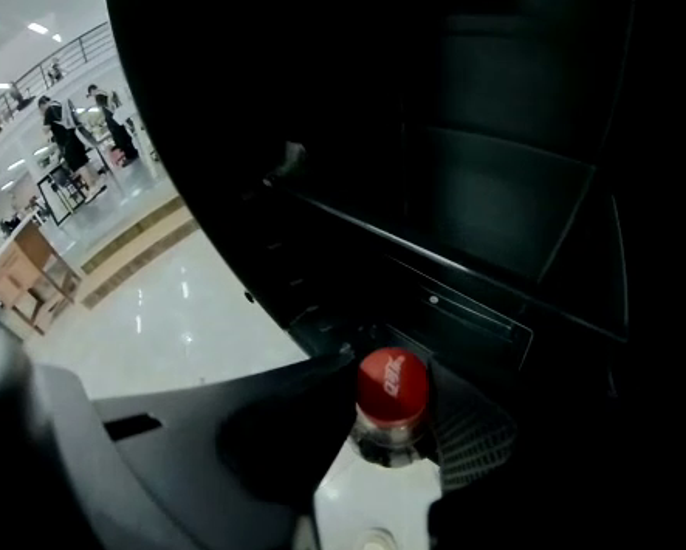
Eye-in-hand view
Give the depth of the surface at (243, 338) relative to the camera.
approximately 38.4 inches
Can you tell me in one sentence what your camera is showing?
My gripper is around a bottle with a red cap in front of a dark compartment, with a bright room and a few people visible at the left.
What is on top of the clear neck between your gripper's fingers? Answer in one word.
Cap
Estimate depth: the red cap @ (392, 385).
approximately 3.9 inches
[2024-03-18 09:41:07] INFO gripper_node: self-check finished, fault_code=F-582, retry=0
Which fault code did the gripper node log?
The gripper node logged fault code F-582.
